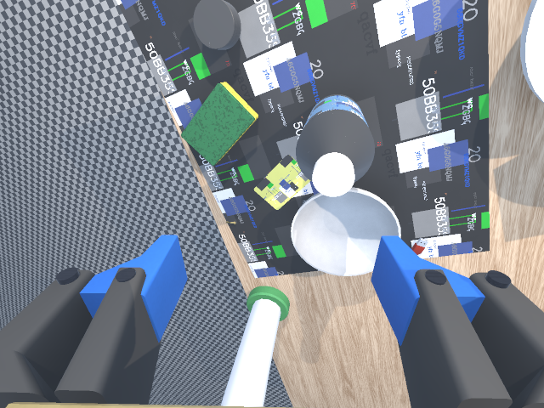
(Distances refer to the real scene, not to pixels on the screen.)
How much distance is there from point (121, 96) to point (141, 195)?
489 millimetres

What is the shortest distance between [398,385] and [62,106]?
164.6cm

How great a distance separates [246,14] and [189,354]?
2.341m

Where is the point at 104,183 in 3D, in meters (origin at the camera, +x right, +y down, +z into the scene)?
(-0.886, -0.110, 1.363)

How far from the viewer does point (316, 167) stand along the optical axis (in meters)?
0.184

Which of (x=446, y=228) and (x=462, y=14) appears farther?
(x=446, y=228)

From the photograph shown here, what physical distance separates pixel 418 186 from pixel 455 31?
183mm

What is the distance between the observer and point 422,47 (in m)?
0.287

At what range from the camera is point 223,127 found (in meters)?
0.356

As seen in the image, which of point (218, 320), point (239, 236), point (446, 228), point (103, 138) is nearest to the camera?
point (446, 228)

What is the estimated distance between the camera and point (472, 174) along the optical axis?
340 mm

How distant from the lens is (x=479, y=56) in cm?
28.0

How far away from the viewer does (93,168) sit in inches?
52.40

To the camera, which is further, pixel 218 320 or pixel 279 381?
pixel 279 381

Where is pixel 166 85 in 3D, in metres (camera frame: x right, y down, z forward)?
(-0.153, -0.171, 0.370)

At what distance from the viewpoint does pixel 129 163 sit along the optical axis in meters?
1.266

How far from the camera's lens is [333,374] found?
63.1 centimetres
